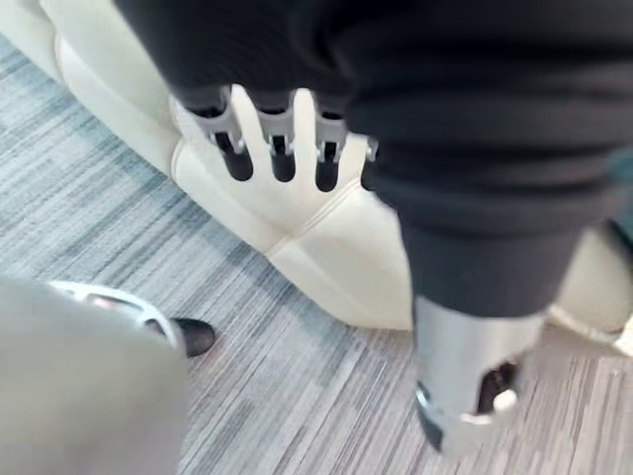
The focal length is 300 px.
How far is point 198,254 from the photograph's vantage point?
0.57m

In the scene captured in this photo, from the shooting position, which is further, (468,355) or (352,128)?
(468,355)

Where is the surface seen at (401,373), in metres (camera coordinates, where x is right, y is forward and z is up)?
(0.173, 0.675, -0.286)

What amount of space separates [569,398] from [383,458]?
0.66m

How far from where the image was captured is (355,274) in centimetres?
35.2

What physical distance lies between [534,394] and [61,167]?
3.996ft

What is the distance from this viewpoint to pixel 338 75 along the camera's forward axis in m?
0.07

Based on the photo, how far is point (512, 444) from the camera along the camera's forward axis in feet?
2.52

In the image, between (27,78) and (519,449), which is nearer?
(27,78)

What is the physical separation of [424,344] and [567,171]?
76mm

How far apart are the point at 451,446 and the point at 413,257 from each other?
0.10m

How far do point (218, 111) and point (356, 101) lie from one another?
0.08 m

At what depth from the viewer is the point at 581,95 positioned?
5.5 centimetres

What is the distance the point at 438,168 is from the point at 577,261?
0.652 feet

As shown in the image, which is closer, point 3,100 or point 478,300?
point 478,300

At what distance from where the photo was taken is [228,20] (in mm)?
60

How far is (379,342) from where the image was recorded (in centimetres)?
67.3

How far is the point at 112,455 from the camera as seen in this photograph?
157 mm

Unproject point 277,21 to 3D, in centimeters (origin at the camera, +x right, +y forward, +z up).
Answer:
(-0.9, 5.8, 4.4)

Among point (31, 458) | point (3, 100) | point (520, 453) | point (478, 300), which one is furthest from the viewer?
point (520, 453)

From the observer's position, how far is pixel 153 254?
541 millimetres

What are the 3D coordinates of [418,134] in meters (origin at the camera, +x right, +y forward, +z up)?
(0.021, 0.067, 0.025)

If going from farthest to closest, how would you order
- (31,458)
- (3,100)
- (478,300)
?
(3,100) → (31,458) → (478,300)
